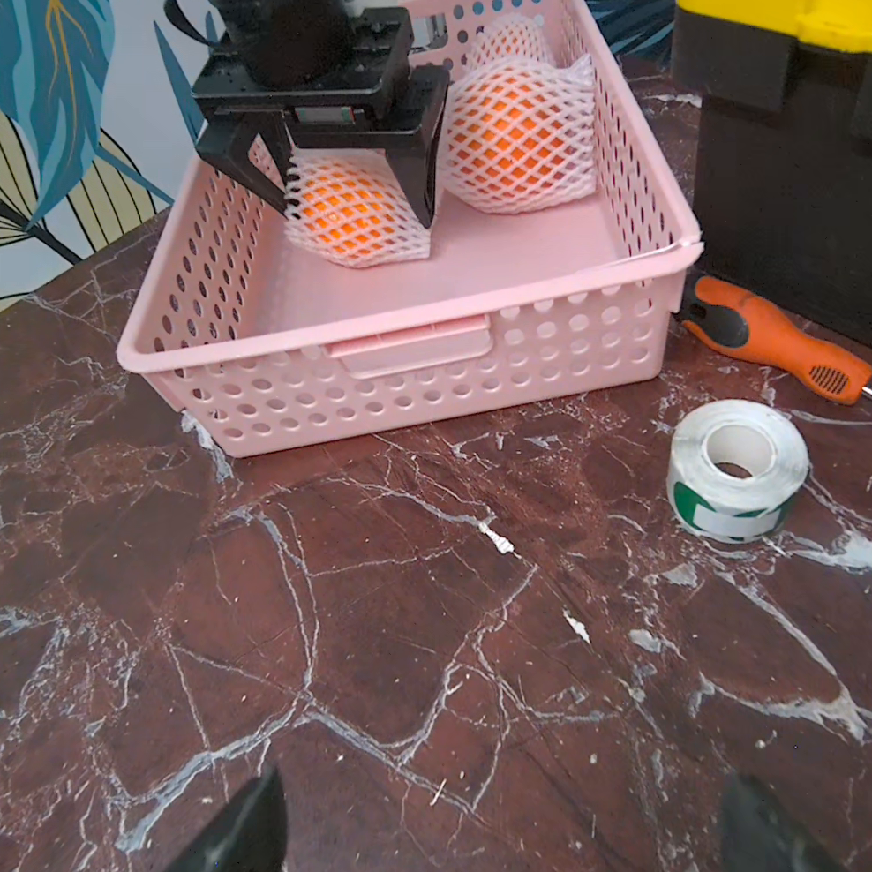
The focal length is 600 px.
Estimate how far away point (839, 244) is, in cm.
27.7
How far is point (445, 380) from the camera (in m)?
0.287
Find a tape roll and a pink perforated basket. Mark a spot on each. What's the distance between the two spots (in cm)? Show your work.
Tape roll: pixel (732, 438), depth ~ 26.0 cm
Pink perforated basket: pixel (296, 349), depth ~ 24.8 cm
Gap in the image plane ~ 18.9 cm
Depth gap = 26.0 - 24.8 = 1.2 cm
Distance = sqrt(gap in the image plane**2 + depth gap**2) = sqrt(18.9**2 + 1.2**2) = 18.9 cm
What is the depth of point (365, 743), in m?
0.235
